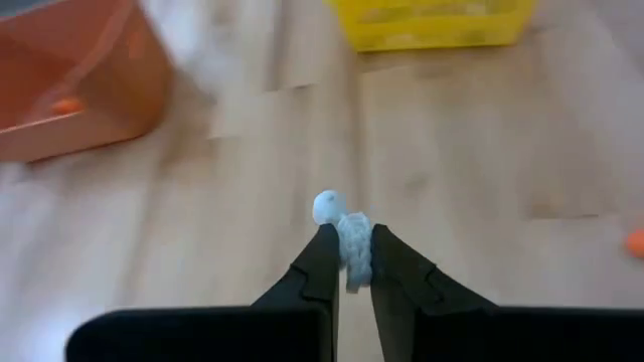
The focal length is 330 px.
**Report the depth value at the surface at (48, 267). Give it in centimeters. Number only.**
24.9

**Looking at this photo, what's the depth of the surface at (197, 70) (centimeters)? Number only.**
33.4

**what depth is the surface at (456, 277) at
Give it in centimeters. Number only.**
17.3

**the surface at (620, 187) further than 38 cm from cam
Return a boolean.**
False

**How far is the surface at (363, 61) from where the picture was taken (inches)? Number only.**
10.9

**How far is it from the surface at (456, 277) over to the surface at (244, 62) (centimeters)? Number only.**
27.0

